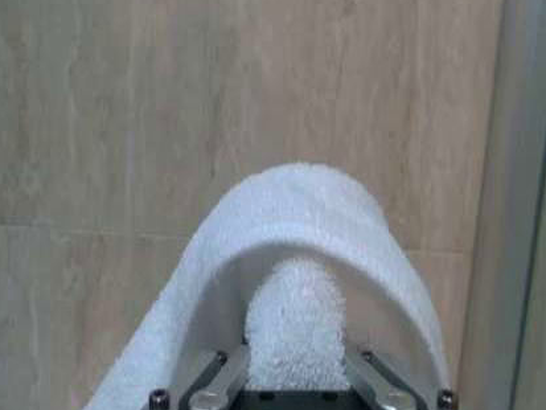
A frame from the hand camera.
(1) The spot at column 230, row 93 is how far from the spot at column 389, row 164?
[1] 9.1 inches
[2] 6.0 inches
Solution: 2
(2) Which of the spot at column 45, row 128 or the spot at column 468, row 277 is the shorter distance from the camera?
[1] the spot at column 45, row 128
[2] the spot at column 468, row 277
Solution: 1
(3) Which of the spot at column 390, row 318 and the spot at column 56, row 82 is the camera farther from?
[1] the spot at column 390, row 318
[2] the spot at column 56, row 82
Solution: 2
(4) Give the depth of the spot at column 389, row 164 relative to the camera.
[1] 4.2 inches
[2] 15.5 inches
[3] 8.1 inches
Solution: 2
